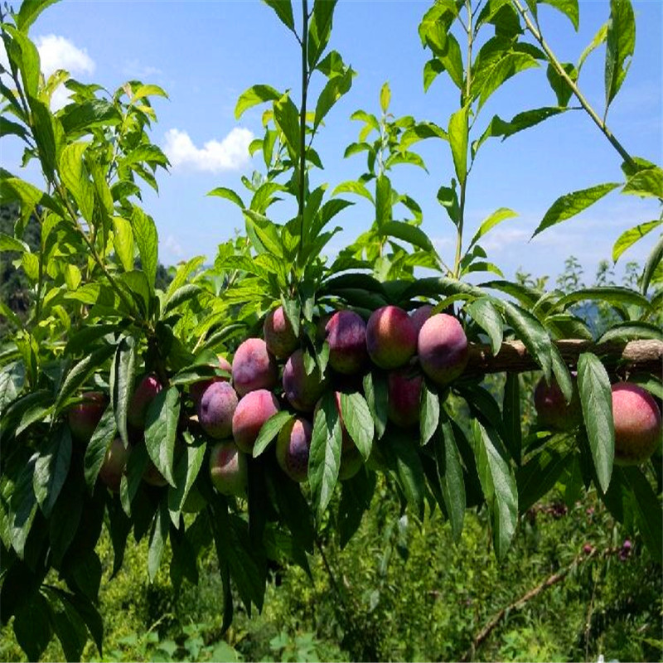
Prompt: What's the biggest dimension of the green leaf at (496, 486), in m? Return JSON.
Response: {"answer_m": 0.098}

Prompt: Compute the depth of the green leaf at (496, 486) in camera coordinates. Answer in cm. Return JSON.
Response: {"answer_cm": 74.7}

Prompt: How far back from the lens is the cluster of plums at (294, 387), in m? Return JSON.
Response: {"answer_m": 0.799}

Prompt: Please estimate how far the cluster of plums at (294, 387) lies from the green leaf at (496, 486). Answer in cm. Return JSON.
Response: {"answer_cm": 16.6}

